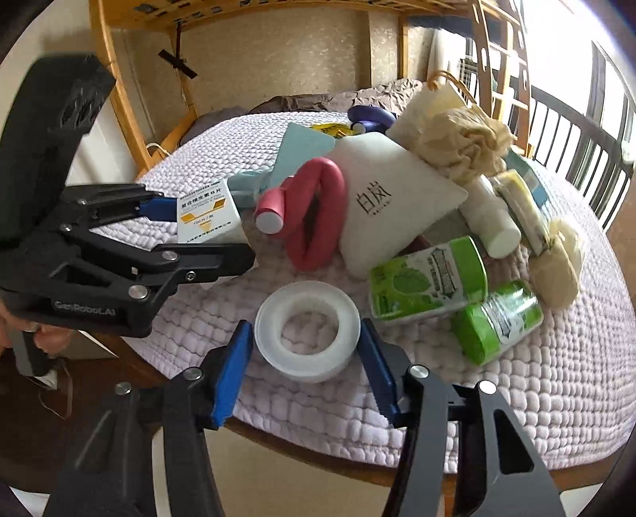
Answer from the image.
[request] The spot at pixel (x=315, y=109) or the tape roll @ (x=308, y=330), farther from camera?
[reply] spot at pixel (x=315, y=109)
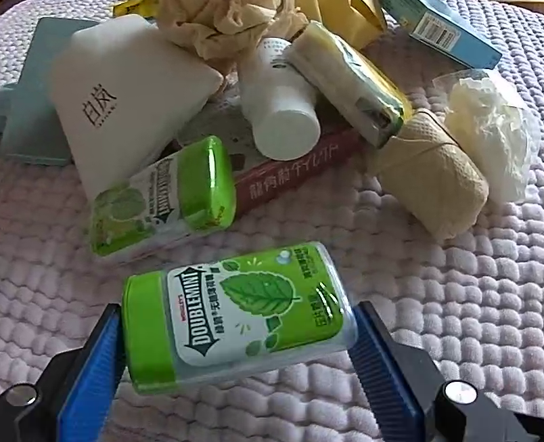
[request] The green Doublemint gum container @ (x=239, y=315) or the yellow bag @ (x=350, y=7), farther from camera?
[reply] yellow bag
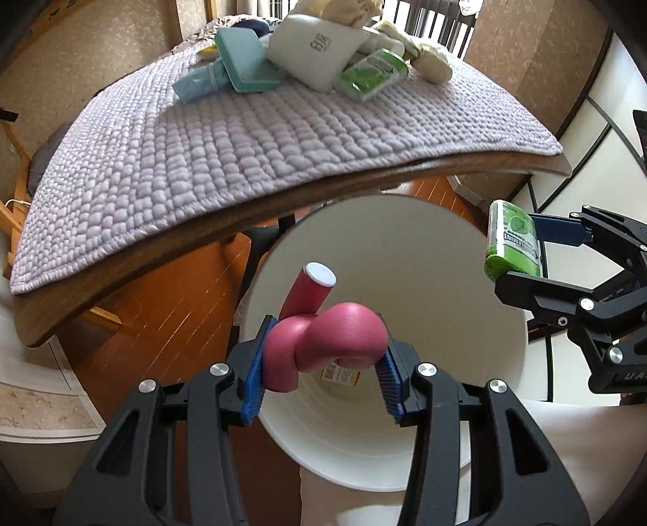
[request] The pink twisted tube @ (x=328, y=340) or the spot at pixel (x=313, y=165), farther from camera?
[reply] spot at pixel (x=313, y=165)
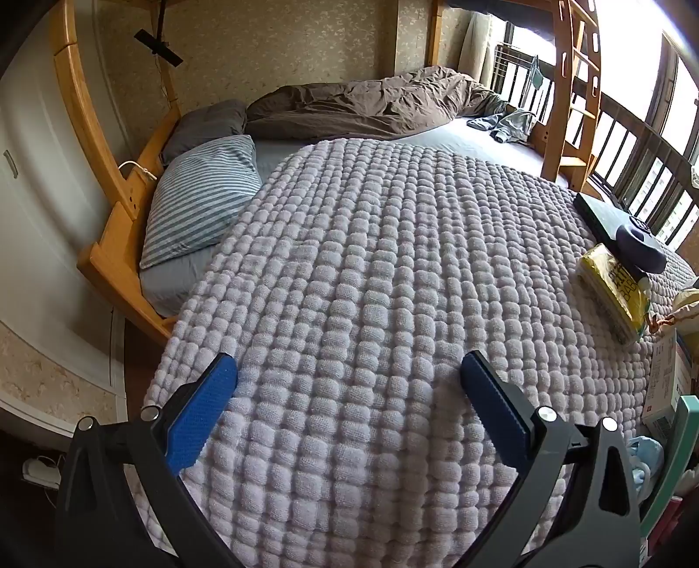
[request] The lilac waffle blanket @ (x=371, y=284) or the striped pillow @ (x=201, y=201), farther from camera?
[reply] striped pillow
